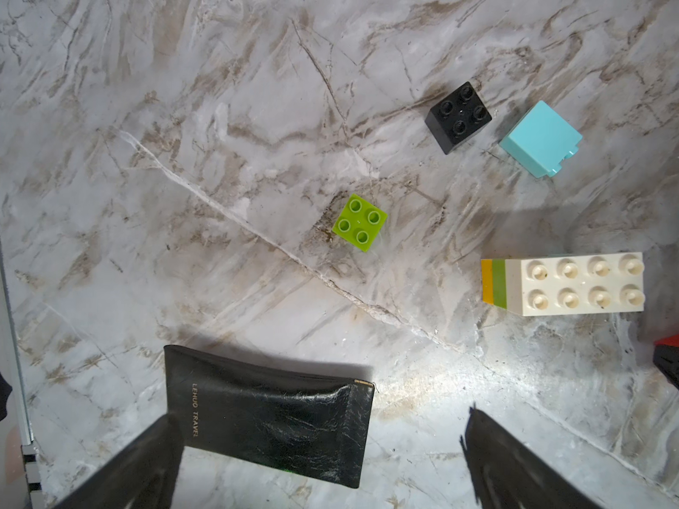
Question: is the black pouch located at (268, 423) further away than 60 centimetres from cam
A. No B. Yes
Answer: A.

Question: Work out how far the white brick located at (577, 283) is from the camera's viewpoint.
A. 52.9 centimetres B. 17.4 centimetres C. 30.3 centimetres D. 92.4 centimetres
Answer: B.

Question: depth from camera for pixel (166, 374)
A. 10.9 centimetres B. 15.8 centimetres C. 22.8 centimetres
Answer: C.

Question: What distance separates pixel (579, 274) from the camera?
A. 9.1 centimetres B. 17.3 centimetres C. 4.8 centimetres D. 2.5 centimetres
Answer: B.

